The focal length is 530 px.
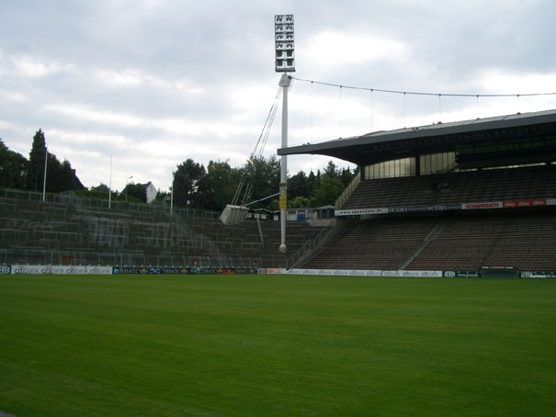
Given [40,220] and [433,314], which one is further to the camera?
[40,220]

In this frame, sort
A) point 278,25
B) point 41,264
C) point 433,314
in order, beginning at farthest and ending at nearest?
point 278,25 → point 41,264 → point 433,314

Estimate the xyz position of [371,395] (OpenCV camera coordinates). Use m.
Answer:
(1.30, 2.60, 7.30)

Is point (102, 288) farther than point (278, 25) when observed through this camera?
No

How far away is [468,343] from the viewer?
11.3m

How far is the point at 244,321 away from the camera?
14914 millimetres

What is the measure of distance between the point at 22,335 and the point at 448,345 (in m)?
9.29

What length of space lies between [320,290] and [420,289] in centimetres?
606

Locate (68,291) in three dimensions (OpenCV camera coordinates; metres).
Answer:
(-9.66, 3.84, 24.23)

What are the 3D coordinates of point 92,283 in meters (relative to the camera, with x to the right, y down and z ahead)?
(-11.43, 4.61, 32.34)

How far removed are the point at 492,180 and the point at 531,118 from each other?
1268cm

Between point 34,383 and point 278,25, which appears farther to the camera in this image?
point 278,25

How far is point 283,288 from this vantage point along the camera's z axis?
104 ft

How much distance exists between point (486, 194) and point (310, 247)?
2232 cm

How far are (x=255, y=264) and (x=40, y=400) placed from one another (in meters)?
56.7

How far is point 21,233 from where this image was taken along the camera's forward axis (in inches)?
2026

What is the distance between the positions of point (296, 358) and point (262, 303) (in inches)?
442

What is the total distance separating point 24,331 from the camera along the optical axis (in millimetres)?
12281

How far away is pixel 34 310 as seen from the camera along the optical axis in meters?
16.2

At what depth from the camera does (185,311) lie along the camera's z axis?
17.1m

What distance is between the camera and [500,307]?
19391 mm

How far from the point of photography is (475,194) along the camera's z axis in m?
62.0

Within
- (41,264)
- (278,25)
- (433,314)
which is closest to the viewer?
(433,314)
